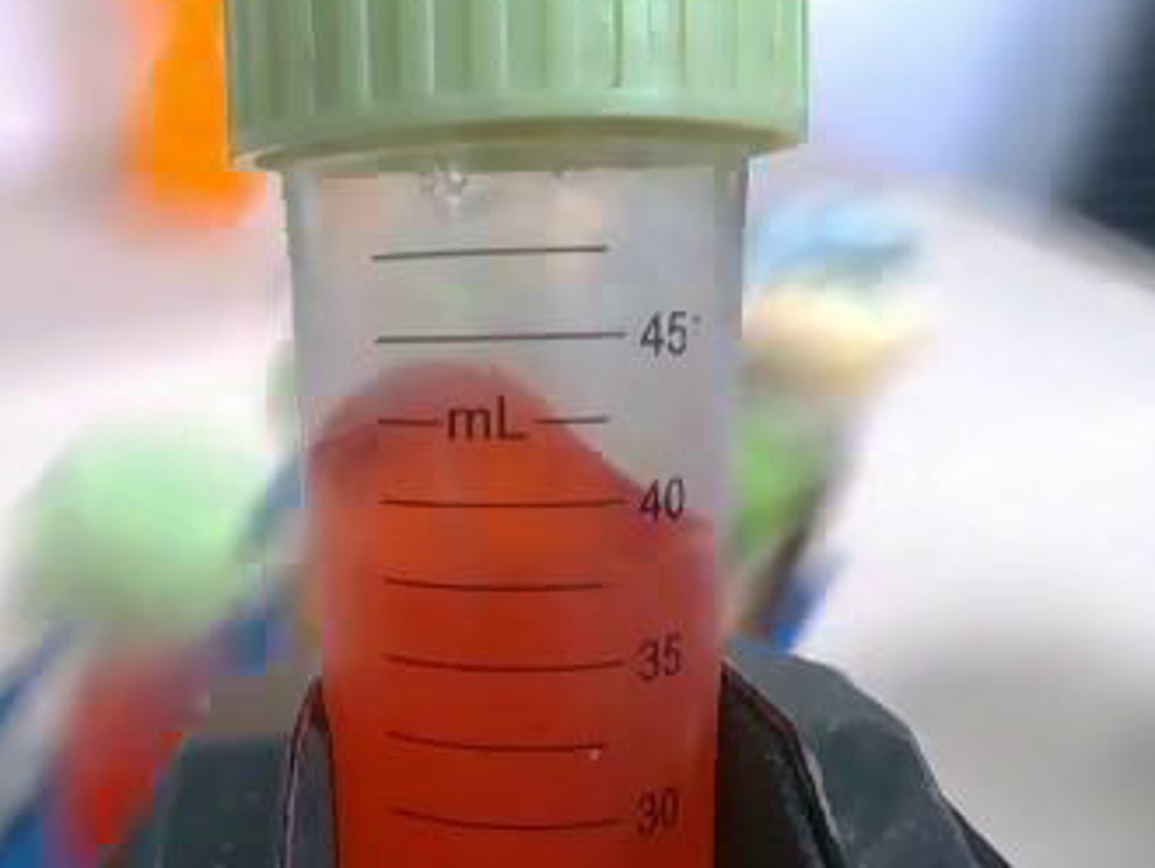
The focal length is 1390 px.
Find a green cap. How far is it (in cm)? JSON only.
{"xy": [554, 1], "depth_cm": 7.0}
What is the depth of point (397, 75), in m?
0.072
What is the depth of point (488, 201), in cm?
7.5
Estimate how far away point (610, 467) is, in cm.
7.8
